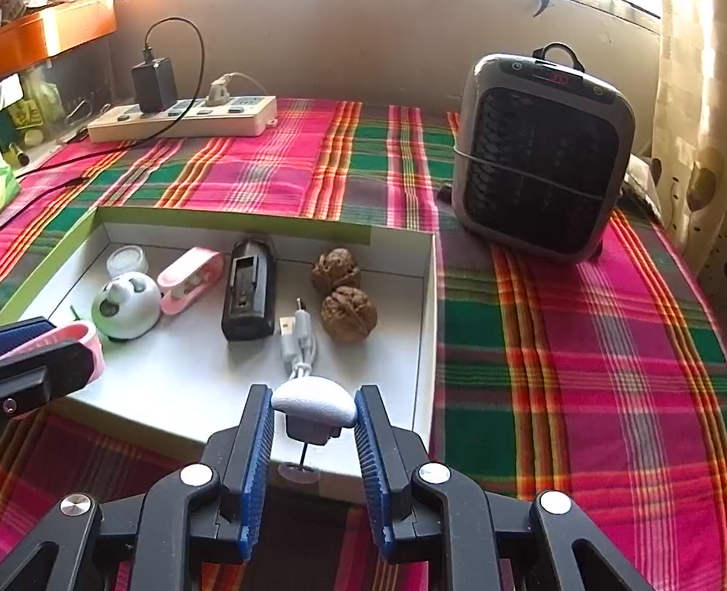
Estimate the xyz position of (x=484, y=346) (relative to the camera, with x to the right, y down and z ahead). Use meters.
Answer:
(0.069, 0.028, 0.220)

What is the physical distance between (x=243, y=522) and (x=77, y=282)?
0.811 feet

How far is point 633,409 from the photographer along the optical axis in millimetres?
190

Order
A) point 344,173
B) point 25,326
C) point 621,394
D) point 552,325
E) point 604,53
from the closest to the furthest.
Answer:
point 25,326 < point 621,394 < point 552,325 < point 344,173 < point 604,53

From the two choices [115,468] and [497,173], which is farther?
[497,173]

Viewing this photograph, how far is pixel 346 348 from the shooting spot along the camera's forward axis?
0.21m

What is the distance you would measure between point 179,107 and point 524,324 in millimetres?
457

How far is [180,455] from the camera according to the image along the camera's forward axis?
5.92 inches

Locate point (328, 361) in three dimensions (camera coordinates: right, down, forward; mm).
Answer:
(-18, 34, 205)

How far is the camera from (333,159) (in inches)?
14.58

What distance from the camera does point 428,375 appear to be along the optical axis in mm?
170

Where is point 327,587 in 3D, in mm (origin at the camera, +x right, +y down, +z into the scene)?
(-10, 115, 129)

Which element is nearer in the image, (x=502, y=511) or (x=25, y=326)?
(x=502, y=511)

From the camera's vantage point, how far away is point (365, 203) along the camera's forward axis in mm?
314

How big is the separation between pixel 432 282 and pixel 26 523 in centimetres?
24.3

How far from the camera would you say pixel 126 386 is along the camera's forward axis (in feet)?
0.60

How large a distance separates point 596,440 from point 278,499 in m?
0.16

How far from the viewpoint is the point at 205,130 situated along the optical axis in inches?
16.00

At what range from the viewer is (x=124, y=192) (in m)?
0.32

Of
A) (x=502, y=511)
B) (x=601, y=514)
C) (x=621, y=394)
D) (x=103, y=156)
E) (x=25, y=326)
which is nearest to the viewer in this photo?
(x=502, y=511)

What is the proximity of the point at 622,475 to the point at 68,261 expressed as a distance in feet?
1.19

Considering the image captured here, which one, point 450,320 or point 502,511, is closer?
point 502,511

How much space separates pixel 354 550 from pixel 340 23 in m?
0.60
